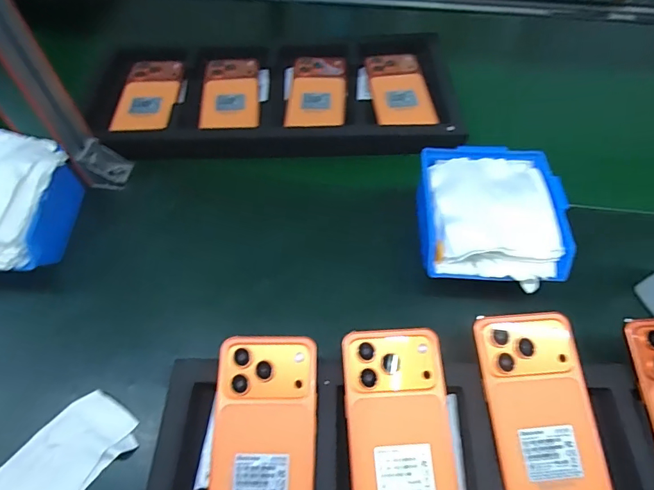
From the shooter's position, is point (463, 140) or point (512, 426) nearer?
point (512, 426)

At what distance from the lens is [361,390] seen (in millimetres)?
335

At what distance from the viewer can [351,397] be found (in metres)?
0.334

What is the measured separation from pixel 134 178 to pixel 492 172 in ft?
1.279

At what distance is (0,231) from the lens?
1.252ft

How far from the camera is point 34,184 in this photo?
398mm

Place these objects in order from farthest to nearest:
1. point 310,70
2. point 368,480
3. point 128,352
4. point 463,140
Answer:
point 310,70
point 463,140
point 128,352
point 368,480

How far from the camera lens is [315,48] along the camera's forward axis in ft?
1.965

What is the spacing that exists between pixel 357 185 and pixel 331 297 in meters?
0.138

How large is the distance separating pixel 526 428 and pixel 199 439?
254mm

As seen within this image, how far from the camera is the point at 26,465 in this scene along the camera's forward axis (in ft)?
1.115

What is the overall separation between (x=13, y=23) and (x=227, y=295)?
292mm

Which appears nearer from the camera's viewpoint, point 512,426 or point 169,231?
point 512,426

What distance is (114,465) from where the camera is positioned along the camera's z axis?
344 millimetres

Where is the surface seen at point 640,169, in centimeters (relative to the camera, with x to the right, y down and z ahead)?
(53.2, -12.8, 72.6)

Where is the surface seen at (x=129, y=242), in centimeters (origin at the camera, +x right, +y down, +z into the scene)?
(-20.1, -0.2, 43.5)

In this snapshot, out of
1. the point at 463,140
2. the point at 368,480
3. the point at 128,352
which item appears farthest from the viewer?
the point at 463,140

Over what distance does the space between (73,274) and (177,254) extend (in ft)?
0.351

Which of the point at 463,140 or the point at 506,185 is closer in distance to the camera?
the point at 506,185

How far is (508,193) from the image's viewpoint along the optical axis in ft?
1.294

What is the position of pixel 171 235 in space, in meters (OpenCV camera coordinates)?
(-0.160, -0.010, 0.439)

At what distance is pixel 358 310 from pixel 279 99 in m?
0.318

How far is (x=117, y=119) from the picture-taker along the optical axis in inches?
20.90
